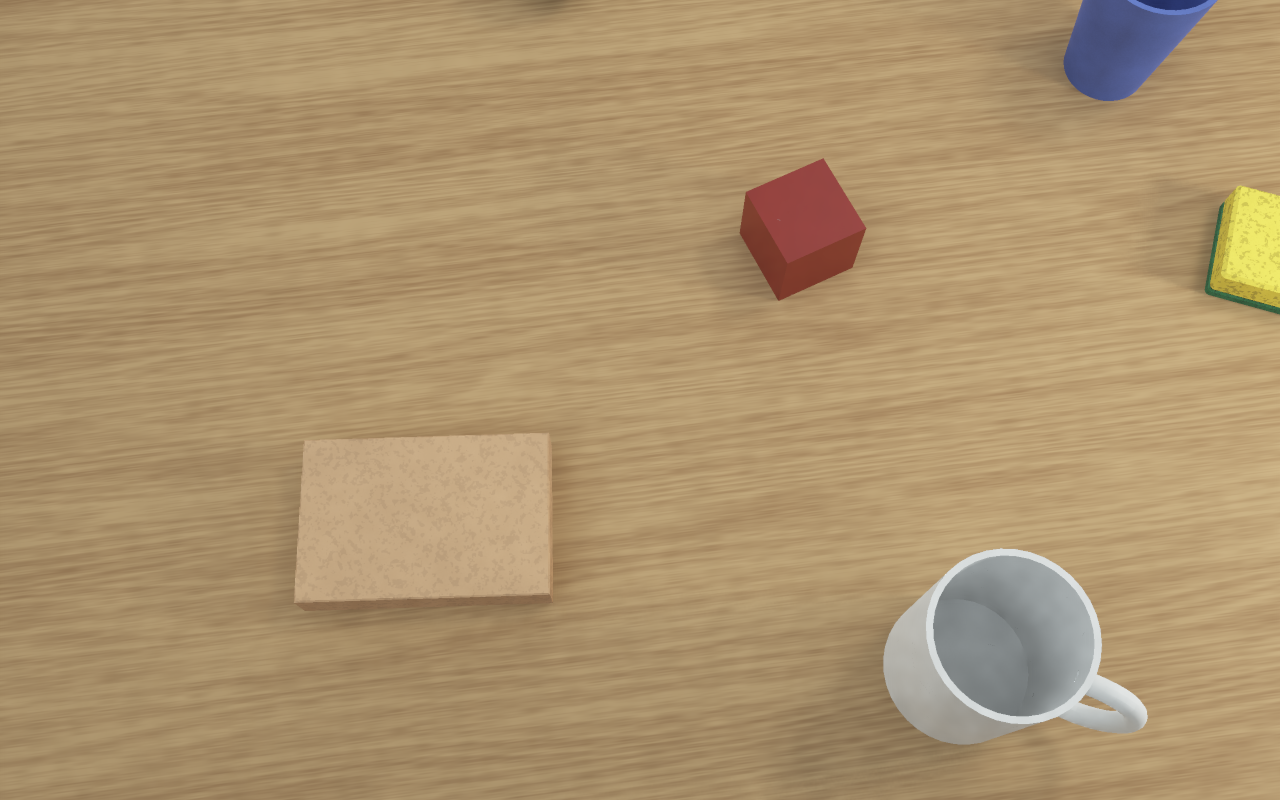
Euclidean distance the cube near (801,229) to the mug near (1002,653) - 23.7 cm
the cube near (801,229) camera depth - 65.5 cm
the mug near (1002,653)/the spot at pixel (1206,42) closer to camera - the mug near (1002,653)
